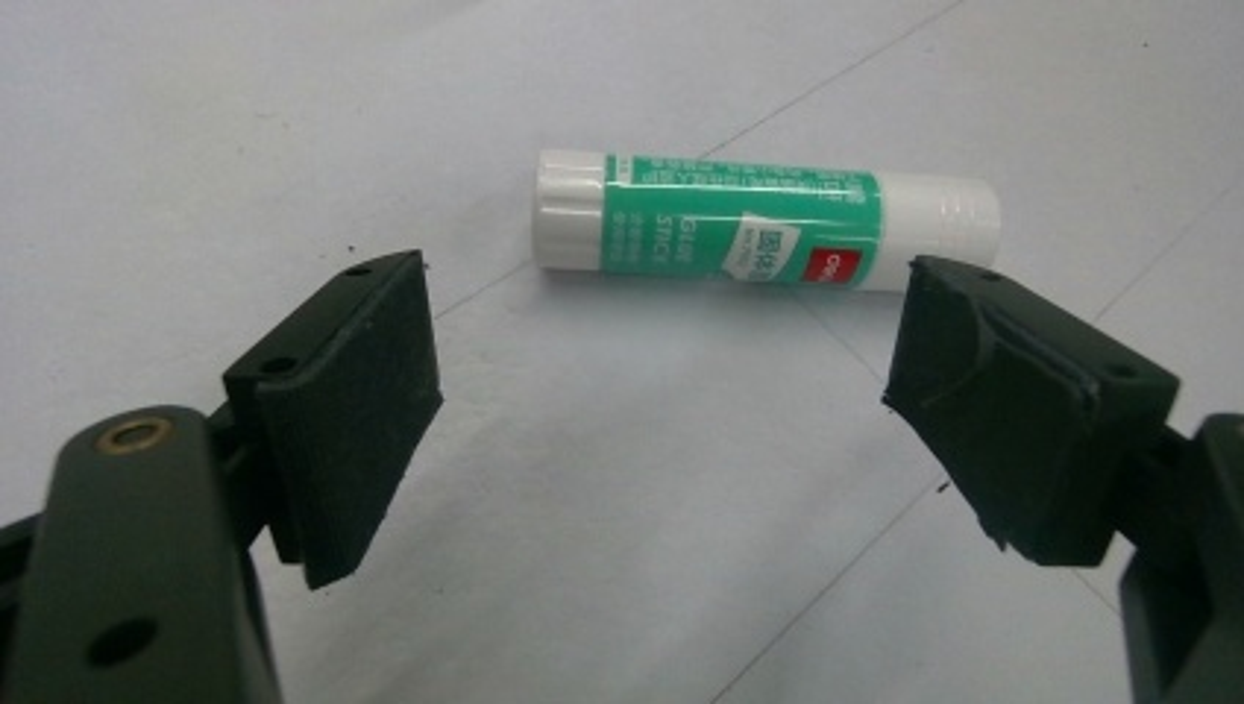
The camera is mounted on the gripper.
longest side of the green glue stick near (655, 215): 9 centimetres
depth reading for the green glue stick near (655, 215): 13 centimetres
